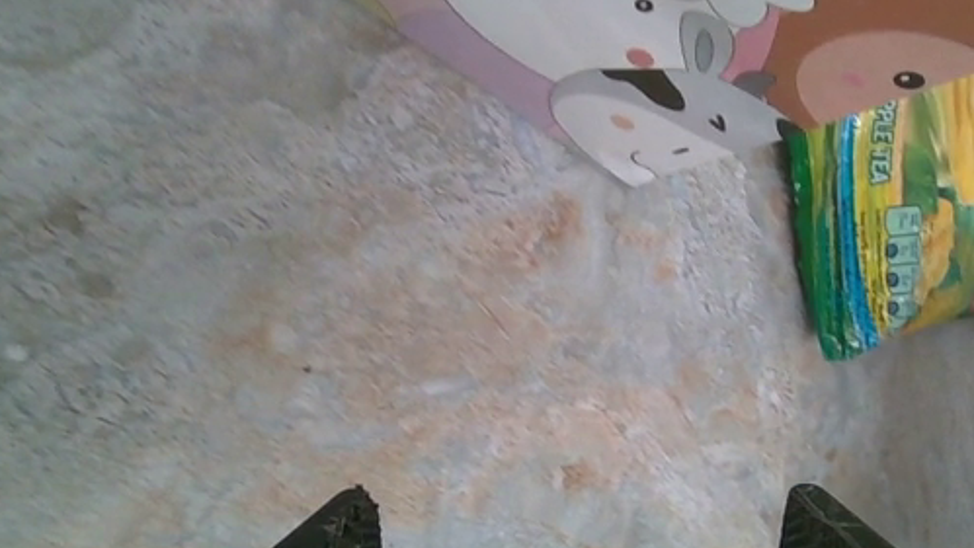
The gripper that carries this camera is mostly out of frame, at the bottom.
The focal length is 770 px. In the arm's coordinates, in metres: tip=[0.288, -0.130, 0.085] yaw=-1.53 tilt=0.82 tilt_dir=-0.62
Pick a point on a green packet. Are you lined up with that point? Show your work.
Green packet: pixel (933, 194)
Spot straight below the gripper: (373, 464)
Offset right in the image ≈ 0.153 m
Offset up in the image ≈ 0.070 m
Image right, in the arm's axes = (cos(yaw), sin(yaw)) = (cos(-1.53), sin(-1.53)) = (0.041, -0.999)
Image up, in the arm's axes = (-sin(yaw), cos(yaw)) = (0.999, 0.041)
Move = offset right · image right + offset up · image up = 0.153 · (0.041, -0.999) + 0.070 · (0.999, 0.041) = (0.076, -0.150) m
New position = tip + move = (0.288, -0.130) + (0.076, -0.150) = (0.364, -0.280) m
Length of the move = √(0.076² + (-0.150)²) = 0.168 m
Lined up (within 0.02 m)? 0.168 ≥ 0.02, so no
